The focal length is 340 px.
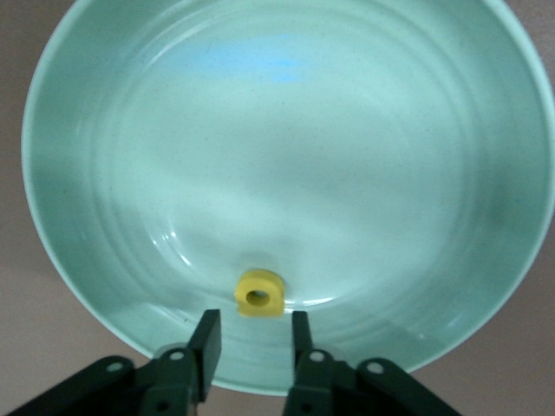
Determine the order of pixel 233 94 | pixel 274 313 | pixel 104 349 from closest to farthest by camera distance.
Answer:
pixel 233 94 → pixel 274 313 → pixel 104 349

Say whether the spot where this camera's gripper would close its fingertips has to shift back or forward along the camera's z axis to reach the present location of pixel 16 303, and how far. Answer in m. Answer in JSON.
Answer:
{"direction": "forward", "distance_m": 0.027}

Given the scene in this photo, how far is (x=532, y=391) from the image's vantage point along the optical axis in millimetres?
206

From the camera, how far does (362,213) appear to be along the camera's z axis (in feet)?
0.489

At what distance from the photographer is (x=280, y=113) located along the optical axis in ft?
0.429

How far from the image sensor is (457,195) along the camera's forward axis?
0.140 meters

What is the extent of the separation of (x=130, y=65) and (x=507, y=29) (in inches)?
4.74

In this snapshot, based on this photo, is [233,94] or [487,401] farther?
[487,401]

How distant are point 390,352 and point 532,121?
12.1 cm

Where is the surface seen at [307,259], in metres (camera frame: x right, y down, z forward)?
(0.013, 0.024, 0.162)

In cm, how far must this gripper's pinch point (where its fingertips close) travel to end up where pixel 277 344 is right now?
2.4

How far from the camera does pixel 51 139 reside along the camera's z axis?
0.122m

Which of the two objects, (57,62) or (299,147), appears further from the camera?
(299,147)

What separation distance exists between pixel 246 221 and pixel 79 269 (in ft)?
0.255

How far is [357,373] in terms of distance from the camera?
112 millimetres

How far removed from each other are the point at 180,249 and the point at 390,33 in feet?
0.413

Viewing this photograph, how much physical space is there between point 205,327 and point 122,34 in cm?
11.4

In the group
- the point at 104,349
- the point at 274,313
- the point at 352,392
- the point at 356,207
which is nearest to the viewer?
the point at 352,392

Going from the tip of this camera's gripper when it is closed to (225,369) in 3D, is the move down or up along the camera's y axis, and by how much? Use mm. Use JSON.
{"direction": "down", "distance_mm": 26}

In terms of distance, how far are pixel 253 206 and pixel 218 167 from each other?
2.3 cm

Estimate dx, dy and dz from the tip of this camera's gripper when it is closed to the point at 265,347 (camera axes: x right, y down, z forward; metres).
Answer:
(0.003, 0.015, 0.017)

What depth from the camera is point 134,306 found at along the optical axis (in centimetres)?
16.8

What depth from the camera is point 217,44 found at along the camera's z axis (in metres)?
0.118

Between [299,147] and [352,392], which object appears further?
[299,147]

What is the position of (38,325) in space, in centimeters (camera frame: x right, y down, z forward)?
(-14.4, 6.9, 19.9)

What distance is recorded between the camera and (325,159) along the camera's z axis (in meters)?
0.139

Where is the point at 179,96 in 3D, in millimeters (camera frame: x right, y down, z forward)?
(-38, -43, 128)
